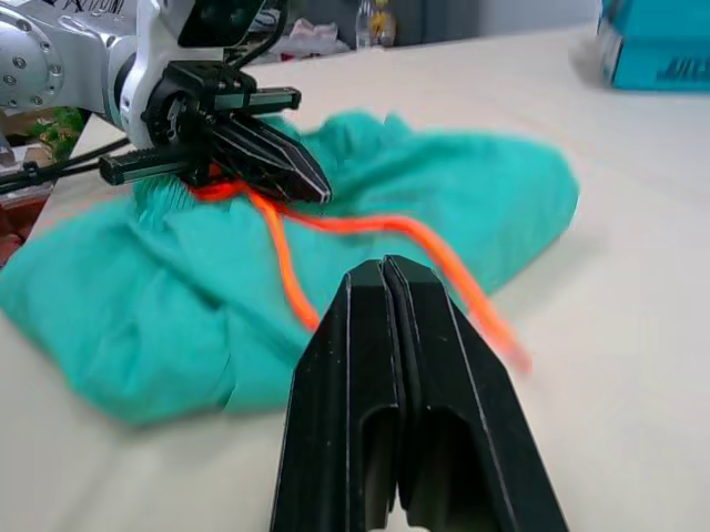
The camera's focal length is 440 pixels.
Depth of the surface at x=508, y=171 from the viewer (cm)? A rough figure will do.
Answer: Somewhere near 20 cm.
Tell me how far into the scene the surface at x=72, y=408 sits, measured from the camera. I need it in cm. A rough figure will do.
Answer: Somewhere near 18 cm.
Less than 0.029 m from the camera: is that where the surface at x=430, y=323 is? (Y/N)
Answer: N
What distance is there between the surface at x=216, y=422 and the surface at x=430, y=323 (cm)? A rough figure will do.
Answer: I'd say 12 cm.
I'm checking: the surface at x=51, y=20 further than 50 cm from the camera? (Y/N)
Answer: N
